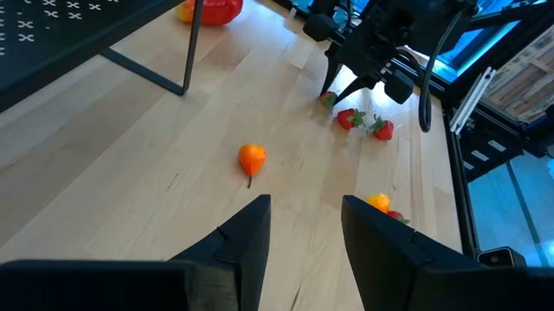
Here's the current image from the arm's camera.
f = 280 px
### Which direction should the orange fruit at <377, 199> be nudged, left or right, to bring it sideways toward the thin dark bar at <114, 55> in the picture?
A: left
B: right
A

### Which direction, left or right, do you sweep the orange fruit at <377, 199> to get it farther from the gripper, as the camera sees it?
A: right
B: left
A

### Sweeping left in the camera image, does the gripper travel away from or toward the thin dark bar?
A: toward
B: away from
A

